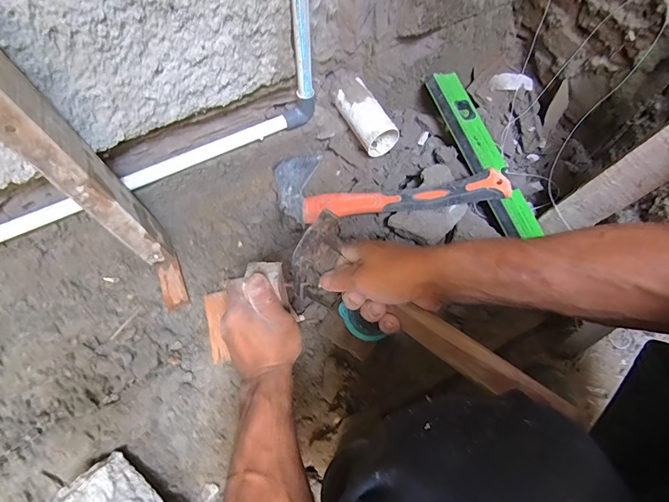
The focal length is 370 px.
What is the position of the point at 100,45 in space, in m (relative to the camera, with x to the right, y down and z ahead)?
(-0.247, -0.217, 0.393)

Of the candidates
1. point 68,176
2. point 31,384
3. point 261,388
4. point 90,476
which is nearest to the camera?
point 261,388

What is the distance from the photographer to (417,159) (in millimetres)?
683

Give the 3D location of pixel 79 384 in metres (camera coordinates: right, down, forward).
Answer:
(-0.394, 0.206, 0.574)

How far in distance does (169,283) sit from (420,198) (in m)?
0.439

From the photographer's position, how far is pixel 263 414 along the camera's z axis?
0.351m

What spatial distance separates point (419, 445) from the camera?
19.2cm

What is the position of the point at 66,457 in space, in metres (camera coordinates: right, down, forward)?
(-0.372, 0.287, 0.516)

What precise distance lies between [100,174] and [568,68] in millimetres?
774

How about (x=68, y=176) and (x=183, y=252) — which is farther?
(x=183, y=252)

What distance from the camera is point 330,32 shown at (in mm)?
566

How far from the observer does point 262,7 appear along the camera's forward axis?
0.444 meters

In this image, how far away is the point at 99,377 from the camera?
1.889ft

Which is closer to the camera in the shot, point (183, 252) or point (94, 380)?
point (94, 380)

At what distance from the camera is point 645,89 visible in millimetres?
557

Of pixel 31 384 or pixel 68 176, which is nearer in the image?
pixel 68 176

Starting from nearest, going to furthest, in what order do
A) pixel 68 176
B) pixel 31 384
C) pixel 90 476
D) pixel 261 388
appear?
pixel 261 388 → pixel 68 176 → pixel 90 476 → pixel 31 384

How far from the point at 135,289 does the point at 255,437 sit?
16.53 inches

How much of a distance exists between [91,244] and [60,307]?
0.116m

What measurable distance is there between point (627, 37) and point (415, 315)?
0.560 metres

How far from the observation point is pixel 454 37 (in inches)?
25.25

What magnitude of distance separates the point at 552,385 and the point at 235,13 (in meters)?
0.659

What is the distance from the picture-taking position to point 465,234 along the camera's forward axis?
620 millimetres
